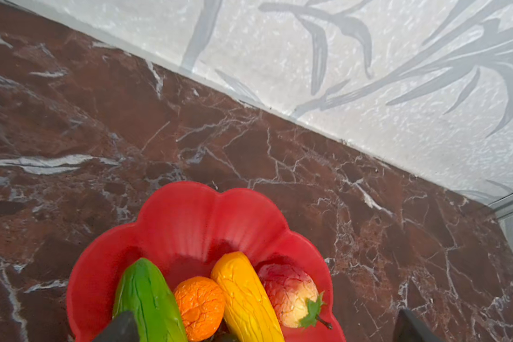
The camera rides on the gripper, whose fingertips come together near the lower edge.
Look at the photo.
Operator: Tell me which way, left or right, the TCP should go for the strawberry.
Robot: Right
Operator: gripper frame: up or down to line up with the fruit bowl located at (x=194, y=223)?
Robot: Down
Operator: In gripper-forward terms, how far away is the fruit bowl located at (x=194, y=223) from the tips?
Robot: 197 mm
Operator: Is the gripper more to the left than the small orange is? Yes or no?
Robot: No
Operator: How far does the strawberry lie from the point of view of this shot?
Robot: 299 mm
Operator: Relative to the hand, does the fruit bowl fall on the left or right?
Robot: Left
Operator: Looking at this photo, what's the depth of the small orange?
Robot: 274 mm
